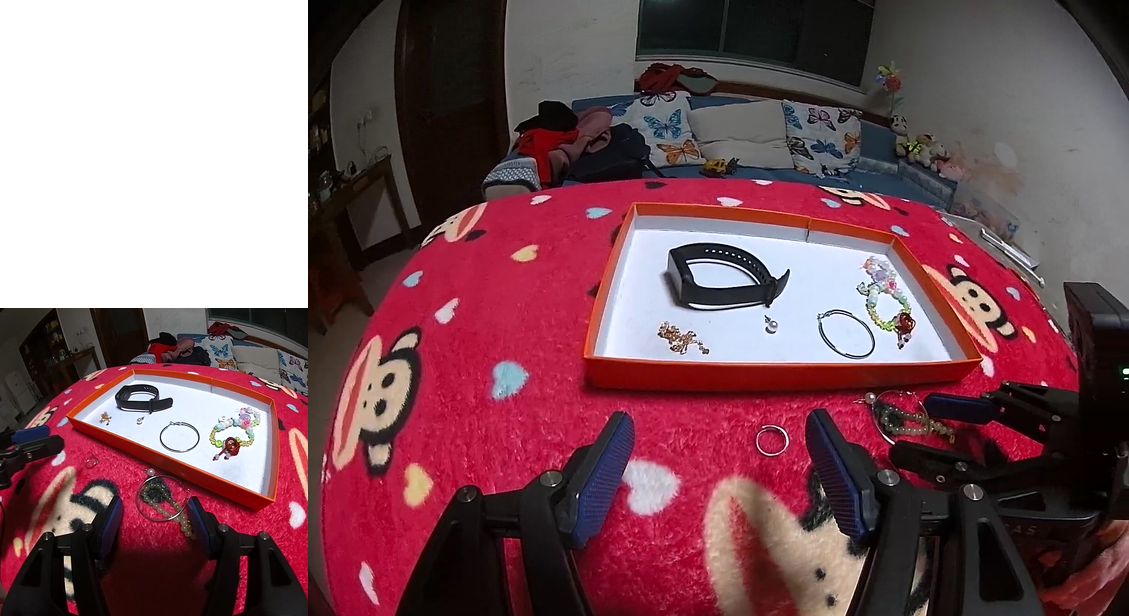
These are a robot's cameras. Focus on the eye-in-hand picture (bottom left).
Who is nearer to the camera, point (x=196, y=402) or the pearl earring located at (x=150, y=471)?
The pearl earring located at (x=150, y=471)
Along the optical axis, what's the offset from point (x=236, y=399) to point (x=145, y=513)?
-8.4cm
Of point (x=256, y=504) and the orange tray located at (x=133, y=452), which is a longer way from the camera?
The orange tray located at (x=133, y=452)
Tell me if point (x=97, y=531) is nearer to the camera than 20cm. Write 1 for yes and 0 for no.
1
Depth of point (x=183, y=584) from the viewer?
8.3cm
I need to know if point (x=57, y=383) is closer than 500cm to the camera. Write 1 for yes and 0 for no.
1
